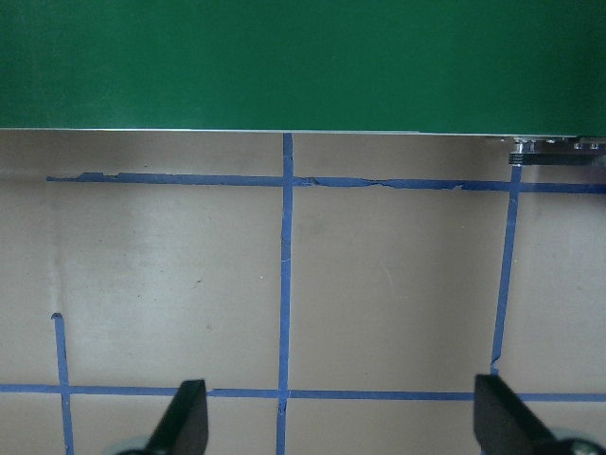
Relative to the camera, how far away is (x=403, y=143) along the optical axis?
17.45 inches

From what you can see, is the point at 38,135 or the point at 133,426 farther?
the point at 133,426

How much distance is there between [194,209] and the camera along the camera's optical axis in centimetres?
45.3

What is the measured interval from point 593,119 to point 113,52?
0.41 metres

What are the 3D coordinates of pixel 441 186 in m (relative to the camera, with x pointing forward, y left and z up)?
(0.451, -0.137, 0.040)

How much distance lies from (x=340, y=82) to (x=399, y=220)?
161 millimetres

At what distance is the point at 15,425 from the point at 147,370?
0.556 feet

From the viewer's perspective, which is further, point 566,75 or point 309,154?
point 309,154

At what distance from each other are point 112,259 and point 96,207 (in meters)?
0.06

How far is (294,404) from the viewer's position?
49.2 centimetres

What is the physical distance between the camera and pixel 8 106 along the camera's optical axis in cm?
36.7

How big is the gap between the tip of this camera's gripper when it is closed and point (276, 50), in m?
0.29

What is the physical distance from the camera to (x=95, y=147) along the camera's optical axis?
44.2 cm

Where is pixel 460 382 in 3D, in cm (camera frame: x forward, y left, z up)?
(48.9, -17.0, -17.6)

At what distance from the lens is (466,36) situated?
0.36 meters

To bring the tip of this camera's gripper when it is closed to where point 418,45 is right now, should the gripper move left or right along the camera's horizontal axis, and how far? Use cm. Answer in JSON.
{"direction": "right", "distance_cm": 8.0}

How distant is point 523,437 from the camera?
0.368ft

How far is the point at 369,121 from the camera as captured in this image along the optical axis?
1.212ft

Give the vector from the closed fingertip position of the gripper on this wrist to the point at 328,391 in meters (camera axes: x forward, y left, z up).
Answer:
(0.330, -0.011, -0.127)

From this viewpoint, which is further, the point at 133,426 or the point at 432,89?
the point at 133,426

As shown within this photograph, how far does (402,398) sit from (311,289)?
164 mm

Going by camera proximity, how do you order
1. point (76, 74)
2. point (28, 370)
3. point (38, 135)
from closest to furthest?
point (76, 74)
point (38, 135)
point (28, 370)

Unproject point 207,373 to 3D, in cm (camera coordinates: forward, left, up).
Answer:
(48.5, 11.2, -16.4)

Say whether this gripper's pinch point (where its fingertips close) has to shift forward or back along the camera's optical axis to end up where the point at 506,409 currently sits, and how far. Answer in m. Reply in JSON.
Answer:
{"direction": "back", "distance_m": 0.038}

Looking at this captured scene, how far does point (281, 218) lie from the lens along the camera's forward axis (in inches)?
17.95

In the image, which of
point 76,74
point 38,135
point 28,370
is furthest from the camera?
point 28,370

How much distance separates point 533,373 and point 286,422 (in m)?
0.28
